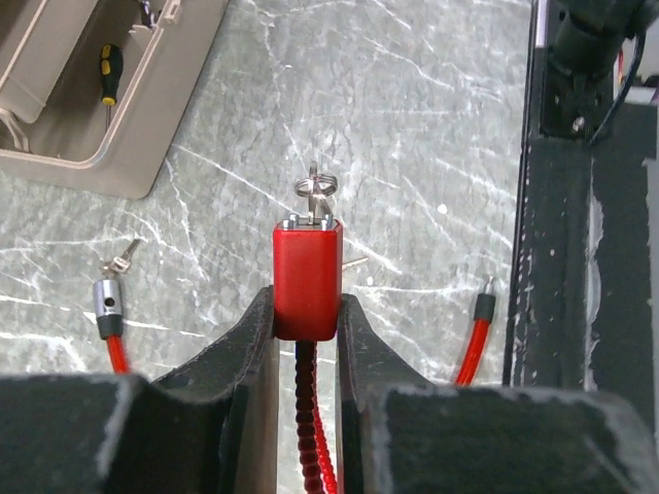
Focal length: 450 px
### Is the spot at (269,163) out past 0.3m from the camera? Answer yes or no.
Yes

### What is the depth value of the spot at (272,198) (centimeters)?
It's 49.2cm away.

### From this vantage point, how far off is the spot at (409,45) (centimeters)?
The depth is 53.4cm.

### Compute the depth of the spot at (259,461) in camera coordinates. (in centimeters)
7.8cm or so.

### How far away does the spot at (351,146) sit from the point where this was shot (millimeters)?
It's 499mm away.

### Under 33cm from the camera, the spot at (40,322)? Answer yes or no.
No

